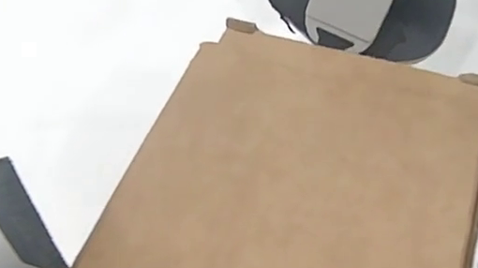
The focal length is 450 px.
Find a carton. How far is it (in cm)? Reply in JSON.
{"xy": [306, 231], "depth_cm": 9.6}
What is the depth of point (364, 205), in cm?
9.8
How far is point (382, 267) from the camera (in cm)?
9.1
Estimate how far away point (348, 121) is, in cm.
11.2
